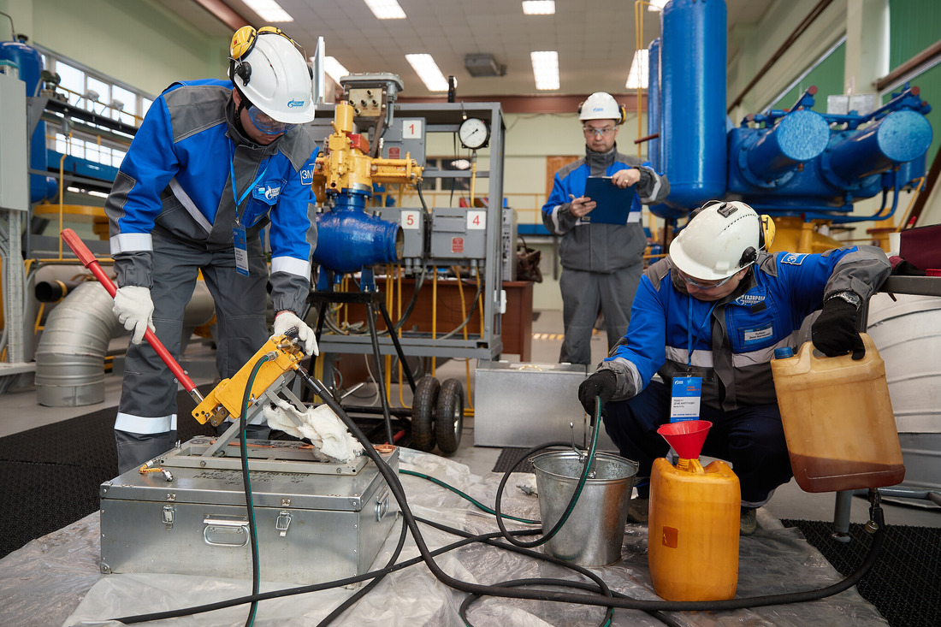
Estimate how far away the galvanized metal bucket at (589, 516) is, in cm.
134.8
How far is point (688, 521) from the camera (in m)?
1.18
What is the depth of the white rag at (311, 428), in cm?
133.5
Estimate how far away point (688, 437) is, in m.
1.21
